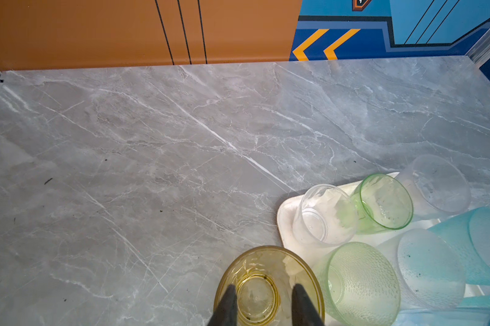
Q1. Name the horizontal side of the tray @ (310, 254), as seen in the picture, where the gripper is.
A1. left

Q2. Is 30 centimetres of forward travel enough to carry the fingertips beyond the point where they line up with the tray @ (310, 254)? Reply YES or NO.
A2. YES

